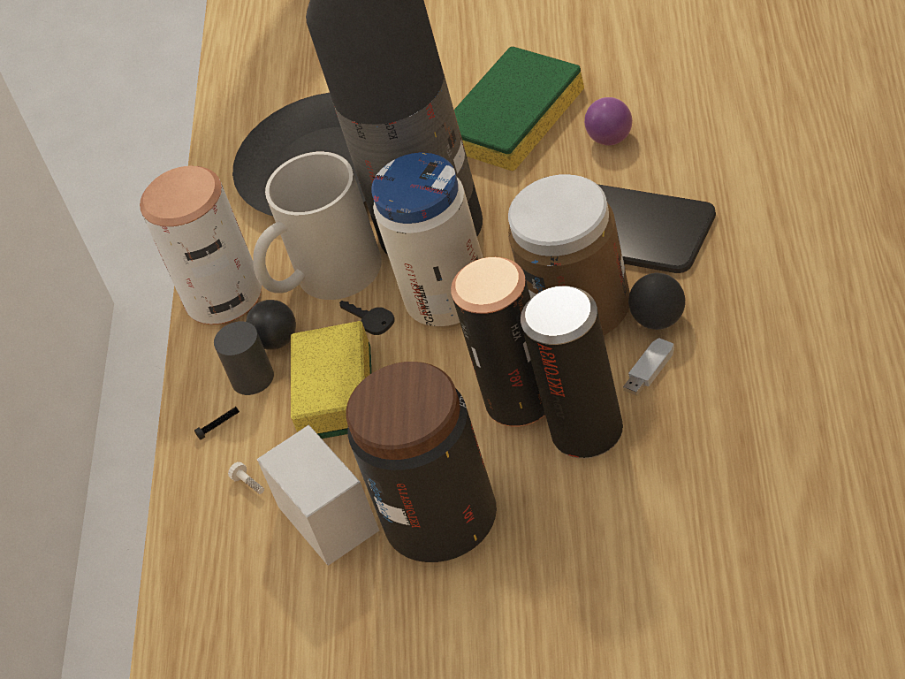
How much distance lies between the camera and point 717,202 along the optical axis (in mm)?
1544

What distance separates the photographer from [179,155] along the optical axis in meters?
2.695

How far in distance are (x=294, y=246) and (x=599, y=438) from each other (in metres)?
0.307

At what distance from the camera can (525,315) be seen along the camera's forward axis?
4.330 feet

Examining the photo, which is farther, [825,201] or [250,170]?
[250,170]

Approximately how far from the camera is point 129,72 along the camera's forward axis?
2847mm

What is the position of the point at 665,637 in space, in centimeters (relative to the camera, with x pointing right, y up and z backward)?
(14.2, -19.8, -128.4)

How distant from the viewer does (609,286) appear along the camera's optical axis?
4.717 ft

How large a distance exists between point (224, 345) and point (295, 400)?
77mm

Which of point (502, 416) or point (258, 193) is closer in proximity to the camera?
point (502, 416)

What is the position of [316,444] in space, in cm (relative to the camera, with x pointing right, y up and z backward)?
(-9.7, -7.5, -138.1)

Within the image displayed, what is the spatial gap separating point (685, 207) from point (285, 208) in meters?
0.320

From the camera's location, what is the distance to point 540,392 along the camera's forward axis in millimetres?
1365

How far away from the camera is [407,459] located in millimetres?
1278

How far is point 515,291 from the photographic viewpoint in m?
1.338

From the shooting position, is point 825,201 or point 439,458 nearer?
point 439,458

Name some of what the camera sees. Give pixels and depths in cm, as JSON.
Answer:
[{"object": "jar", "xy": [425, 232], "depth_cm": 143.2}, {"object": "box", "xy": [318, 494], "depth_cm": 134.9}]

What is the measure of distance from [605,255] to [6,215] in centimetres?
98.8
